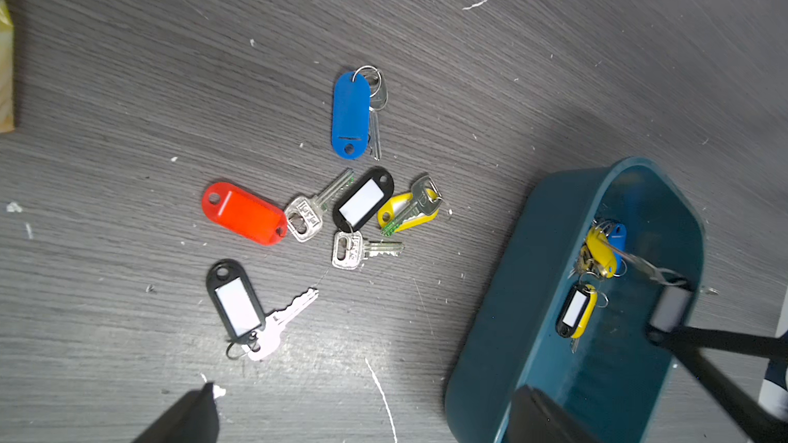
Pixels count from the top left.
Slicing the image top to bottom at a point between the blue tag located at 353,94 and the red tag located at 232,206, would the red tag located at 232,206 be in the left or right half?
Answer:
left
In image terms, which way, left or right, should the gripper shift to go from the blue tag located at 353,94 over to the red tag located at 232,206?
Answer:
left
